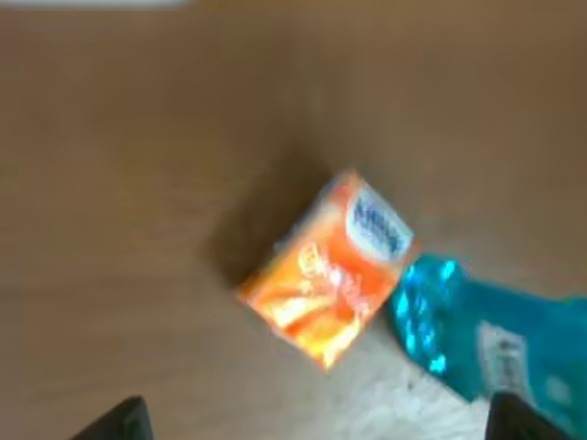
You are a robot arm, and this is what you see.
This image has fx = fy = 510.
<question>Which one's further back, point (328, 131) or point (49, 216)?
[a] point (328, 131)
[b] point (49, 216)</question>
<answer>a</answer>
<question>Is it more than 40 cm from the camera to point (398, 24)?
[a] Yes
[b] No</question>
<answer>b</answer>
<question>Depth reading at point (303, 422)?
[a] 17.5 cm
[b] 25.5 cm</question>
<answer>b</answer>
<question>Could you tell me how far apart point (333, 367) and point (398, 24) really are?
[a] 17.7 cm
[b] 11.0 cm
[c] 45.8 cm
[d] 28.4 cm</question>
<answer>a</answer>
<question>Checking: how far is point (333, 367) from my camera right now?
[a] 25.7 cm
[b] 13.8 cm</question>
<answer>a</answer>
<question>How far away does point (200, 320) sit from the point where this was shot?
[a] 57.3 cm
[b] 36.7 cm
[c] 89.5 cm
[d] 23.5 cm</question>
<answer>d</answer>
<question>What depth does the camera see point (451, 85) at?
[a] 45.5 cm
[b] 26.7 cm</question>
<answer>b</answer>
